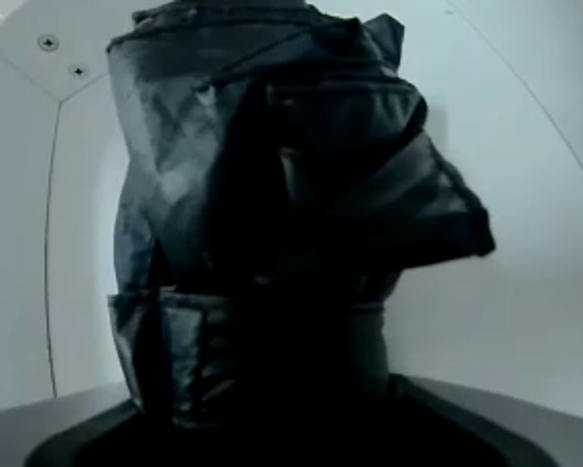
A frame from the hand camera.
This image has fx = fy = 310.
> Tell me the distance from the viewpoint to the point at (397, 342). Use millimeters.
Approx. 109 millimeters
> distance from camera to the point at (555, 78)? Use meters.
Approx. 0.100 meters
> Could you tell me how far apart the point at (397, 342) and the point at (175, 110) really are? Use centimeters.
Approx. 10.6 centimeters
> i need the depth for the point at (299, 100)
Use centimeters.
Approx. 6.7 centimeters
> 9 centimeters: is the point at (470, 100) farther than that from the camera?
Yes
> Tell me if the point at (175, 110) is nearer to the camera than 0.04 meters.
No
